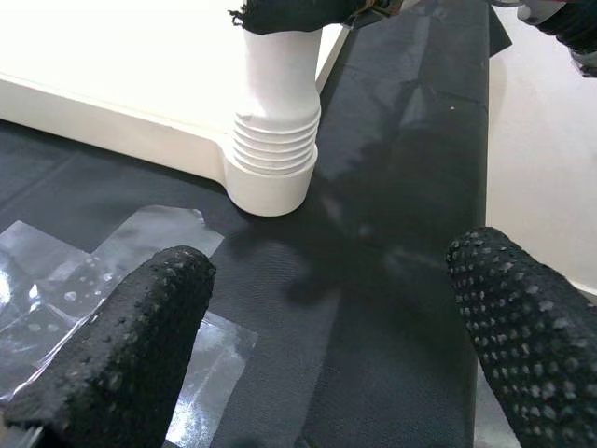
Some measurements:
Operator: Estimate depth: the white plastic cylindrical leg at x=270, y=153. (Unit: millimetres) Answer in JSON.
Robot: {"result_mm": 202}
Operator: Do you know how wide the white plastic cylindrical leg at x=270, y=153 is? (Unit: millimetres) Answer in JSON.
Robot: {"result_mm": 43}
